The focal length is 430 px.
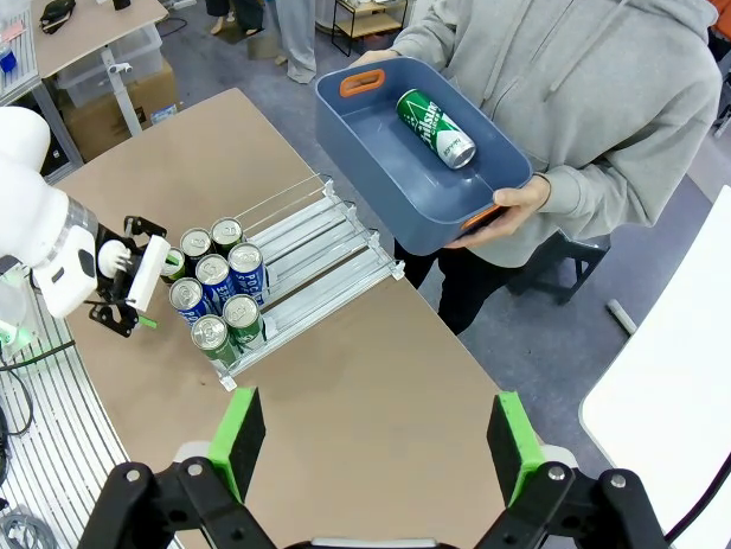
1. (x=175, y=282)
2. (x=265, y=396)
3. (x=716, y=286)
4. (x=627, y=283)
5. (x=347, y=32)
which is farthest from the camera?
(x=347, y=32)

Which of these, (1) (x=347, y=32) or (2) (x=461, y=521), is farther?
(1) (x=347, y=32)

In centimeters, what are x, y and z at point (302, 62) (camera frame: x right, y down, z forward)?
(-35.1, -118.3, 216.1)

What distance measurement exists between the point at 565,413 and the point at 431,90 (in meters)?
1.507

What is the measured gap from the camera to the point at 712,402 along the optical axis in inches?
28.93

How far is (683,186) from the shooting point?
7.658 ft

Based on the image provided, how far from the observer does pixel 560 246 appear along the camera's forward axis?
149.7 cm

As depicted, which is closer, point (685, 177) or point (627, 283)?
point (627, 283)

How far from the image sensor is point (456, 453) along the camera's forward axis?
2.144 ft

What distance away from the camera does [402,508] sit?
606mm

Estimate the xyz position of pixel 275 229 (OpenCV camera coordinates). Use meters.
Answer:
(-0.173, -0.087, 0.805)

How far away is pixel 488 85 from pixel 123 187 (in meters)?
0.766

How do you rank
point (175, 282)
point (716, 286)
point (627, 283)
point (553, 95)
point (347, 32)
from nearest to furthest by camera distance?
point (553, 95) < point (175, 282) < point (716, 286) < point (627, 283) < point (347, 32)

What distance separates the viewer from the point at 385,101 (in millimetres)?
701

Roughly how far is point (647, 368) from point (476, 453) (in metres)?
0.443

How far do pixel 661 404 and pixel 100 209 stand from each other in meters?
1.283

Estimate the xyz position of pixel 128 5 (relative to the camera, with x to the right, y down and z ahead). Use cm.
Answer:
(-104.0, -118.6, 139.6)

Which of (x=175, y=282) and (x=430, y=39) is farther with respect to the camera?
(x=430, y=39)

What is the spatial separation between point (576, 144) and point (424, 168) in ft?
0.794

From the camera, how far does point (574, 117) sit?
521 mm

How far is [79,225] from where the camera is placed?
0.369 metres

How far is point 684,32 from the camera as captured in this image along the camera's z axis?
360 millimetres

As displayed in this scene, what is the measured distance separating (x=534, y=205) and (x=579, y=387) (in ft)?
4.801
